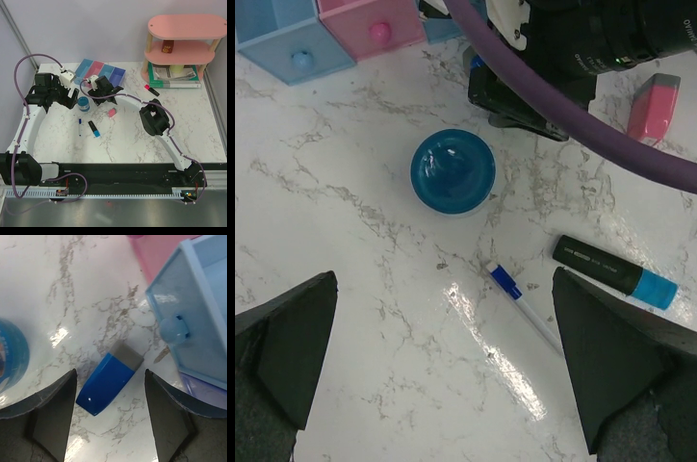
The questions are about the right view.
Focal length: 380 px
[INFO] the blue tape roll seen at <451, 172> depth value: 28 cm
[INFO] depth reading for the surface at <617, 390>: 9 cm
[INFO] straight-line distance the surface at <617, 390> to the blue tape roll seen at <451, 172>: 21 cm
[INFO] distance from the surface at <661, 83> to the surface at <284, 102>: 34 cm
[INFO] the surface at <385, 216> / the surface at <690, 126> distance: 29 cm
